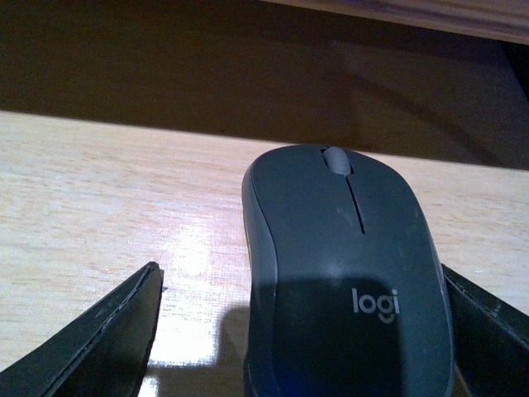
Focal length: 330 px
> Figure out whether the mouse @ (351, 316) lies left or right of the hand.
right
> How far into the scene is the mouse, counting from the camera?
around 7.5cm
